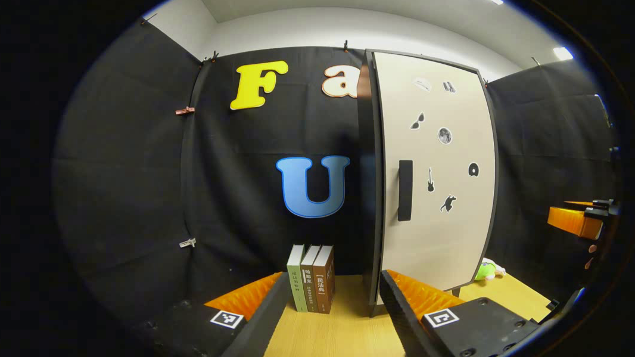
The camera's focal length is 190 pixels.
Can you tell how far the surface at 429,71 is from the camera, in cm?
37.5 cm.
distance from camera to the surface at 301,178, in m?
0.839 m.
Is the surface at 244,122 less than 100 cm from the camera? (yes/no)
Yes.
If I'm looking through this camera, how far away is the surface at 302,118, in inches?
32.7 in.
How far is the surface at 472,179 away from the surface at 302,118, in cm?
72.5 cm.
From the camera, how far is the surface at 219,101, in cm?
77.3 cm.
